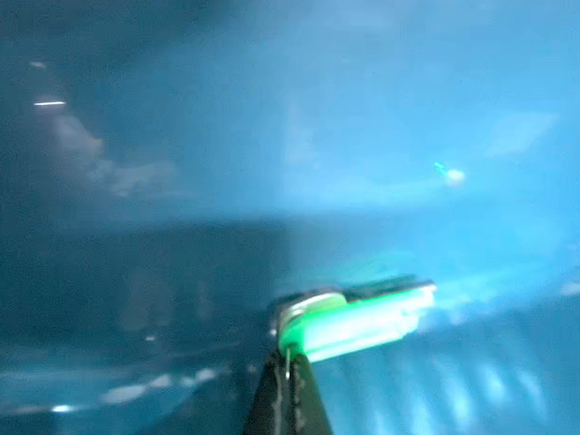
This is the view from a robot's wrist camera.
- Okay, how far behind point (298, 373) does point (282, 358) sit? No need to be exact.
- 0.02 meters.
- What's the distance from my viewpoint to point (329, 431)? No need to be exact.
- 0.07 meters.
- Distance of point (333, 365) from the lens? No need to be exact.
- 0.13 meters.
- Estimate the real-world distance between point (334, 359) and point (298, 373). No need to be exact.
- 0.05 meters.
